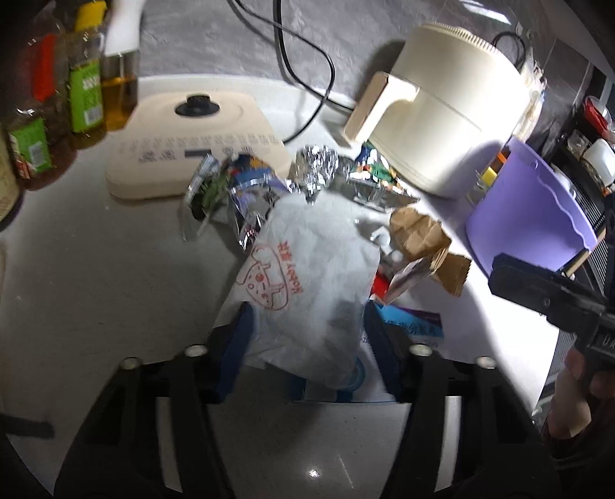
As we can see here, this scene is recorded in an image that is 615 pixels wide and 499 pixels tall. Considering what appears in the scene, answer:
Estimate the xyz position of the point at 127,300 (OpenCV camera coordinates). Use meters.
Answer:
(-0.110, 0.033, 0.111)

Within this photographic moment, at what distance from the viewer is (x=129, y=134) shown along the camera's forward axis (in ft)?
0.54

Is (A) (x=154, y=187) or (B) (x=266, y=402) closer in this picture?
(B) (x=266, y=402)

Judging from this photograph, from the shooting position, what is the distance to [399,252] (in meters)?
0.17

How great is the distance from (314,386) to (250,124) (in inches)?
9.94

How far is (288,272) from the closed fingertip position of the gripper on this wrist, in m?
0.02

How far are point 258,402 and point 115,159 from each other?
21.2 centimetres

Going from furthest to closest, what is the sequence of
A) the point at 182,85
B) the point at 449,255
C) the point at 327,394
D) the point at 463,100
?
the point at 182,85 → the point at 463,100 → the point at 449,255 → the point at 327,394

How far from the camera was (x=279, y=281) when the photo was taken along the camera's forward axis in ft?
0.42

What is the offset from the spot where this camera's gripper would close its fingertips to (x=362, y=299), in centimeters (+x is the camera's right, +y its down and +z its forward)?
(3.2, -0.5, 0.0)

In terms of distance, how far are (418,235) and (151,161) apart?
0.22 metres

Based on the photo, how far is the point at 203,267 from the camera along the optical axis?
0.474 ft

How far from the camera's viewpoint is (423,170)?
0.964 feet

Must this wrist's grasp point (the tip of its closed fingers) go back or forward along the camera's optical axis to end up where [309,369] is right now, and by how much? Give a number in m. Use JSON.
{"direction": "back", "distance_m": 0.026}

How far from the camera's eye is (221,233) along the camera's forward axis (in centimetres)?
16.6

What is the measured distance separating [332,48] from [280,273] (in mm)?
386

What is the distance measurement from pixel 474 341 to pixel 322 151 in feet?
0.79

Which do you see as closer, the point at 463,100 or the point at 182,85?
the point at 463,100

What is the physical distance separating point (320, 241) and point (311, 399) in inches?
3.48

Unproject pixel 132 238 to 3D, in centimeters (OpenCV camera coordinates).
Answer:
(-12.6, -0.6, 13.7)

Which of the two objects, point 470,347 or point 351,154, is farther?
point 351,154

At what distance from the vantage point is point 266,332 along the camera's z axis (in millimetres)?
114

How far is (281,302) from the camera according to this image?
123mm

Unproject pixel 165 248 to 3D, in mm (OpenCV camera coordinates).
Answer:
(-98, 1, 143)

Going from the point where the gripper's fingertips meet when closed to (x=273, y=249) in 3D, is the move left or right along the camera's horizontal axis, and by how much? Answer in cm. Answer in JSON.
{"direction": "left", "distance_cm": 1.9}

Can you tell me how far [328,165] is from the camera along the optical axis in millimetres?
212

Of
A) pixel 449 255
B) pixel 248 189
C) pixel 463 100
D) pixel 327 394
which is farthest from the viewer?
pixel 463 100
